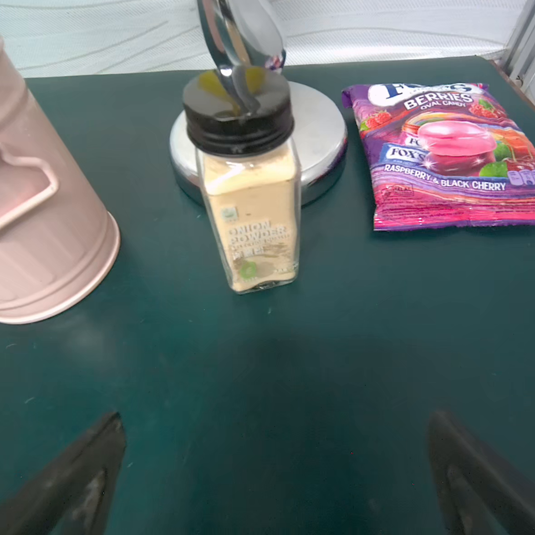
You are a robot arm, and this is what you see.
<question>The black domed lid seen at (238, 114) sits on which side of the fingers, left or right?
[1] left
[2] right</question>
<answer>[1] left</answer>
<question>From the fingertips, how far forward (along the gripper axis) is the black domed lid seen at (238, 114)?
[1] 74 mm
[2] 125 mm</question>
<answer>[1] 74 mm</answer>
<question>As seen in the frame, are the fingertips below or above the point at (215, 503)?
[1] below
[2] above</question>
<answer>[2] above</answer>
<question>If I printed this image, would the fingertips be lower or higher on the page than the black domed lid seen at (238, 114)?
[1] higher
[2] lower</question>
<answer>[2] lower</answer>
